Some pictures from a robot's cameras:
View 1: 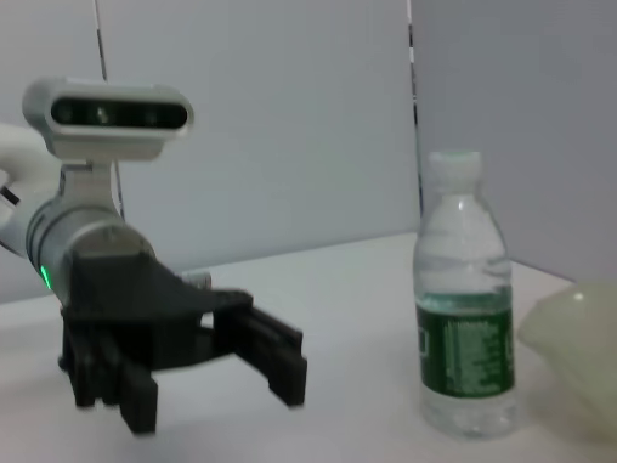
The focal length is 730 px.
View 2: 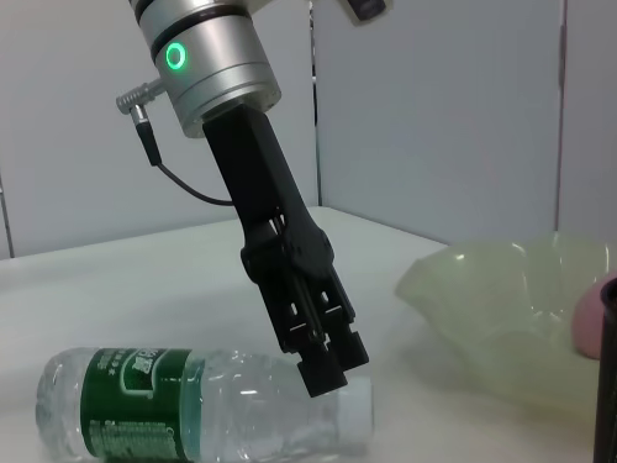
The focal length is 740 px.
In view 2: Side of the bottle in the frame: left.
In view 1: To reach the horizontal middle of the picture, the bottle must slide left.
